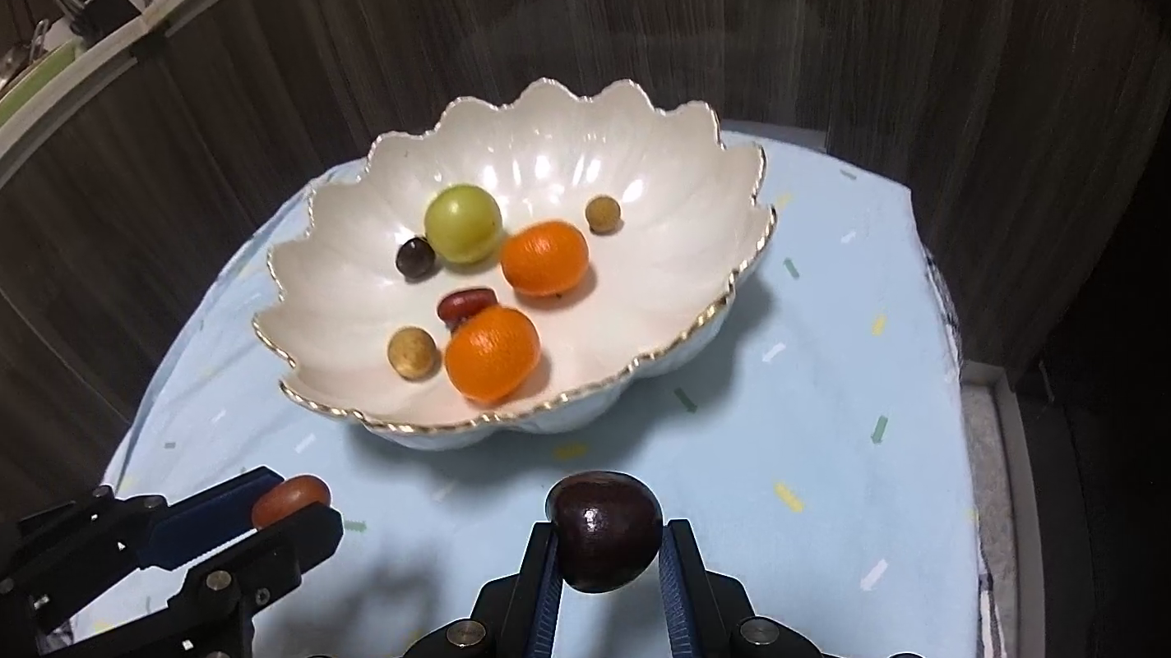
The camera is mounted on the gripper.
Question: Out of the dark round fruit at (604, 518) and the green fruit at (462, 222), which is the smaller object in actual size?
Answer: The dark round fruit.

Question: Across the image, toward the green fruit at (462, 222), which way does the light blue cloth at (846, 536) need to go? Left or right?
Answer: Left.

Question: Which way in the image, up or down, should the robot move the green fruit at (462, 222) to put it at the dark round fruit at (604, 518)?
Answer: Down.

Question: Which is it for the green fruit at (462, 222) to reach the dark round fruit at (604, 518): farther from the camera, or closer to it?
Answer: Closer.

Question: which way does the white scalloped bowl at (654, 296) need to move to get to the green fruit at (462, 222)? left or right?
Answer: Left.

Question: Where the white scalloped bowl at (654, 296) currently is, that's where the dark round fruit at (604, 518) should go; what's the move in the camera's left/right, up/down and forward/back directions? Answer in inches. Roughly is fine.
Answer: 1 inch to the right, 3 inches up, 6 inches forward.

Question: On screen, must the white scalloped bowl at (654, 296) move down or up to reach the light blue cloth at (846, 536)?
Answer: Down.

